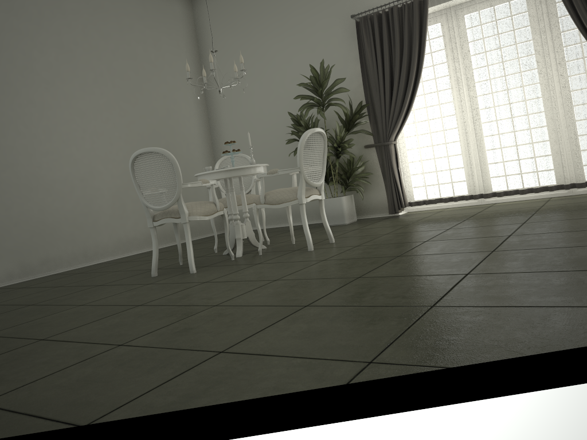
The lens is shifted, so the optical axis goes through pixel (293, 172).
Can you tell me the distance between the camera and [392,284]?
102 inches

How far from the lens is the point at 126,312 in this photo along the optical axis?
2914mm

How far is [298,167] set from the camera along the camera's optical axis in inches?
172

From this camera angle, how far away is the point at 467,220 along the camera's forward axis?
4838 millimetres

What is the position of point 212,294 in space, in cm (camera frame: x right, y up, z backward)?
(-49, -74, -308)

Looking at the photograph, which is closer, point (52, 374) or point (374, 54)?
point (52, 374)

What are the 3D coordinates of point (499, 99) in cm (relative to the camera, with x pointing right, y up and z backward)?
(236, 83, -580)

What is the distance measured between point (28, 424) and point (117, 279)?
302 cm

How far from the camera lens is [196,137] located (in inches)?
314

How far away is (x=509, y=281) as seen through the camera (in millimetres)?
2311

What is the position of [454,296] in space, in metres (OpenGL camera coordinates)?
(0.70, -0.54, -2.19)

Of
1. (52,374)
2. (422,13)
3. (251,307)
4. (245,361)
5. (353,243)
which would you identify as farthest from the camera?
(422,13)

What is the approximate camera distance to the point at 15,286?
5046mm

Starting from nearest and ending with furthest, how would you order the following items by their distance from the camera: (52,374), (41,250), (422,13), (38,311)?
(52,374) < (38,311) < (41,250) < (422,13)

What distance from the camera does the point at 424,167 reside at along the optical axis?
6.35 metres

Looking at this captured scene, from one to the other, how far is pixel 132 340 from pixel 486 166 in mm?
4772

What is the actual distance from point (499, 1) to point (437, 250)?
369cm

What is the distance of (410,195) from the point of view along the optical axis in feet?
21.0

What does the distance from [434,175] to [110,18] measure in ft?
15.8

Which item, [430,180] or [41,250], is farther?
[430,180]

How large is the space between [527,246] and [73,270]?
16.0 feet

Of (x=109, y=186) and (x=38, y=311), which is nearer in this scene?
(x=38, y=311)

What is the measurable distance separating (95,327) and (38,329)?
0.43m
